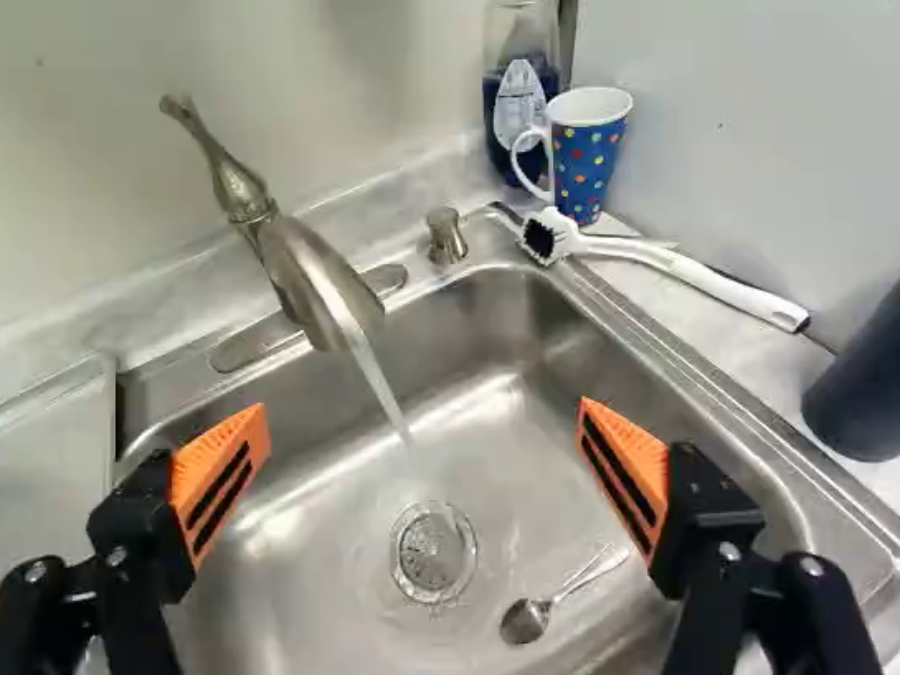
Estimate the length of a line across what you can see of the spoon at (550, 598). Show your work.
Actual size ≈ 16.1 cm
Edges: (504, 640), (610, 545)
Apparent size = √((610 − 504)² + (640 − 545)²) = 142 px
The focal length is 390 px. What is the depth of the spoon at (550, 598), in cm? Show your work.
Depth = focal length × actual size ÷ apparent size = 390 × 16.1 ÷ 142 = 44.2 cm
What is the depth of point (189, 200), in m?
0.45
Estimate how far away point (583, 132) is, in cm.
41.0
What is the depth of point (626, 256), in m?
0.46
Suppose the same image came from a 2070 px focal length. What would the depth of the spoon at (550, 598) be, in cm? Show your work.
Depth = focal length × actual size ÷ apparent size = 2070 × 16.1 ÷ 142 = 234.7 cm
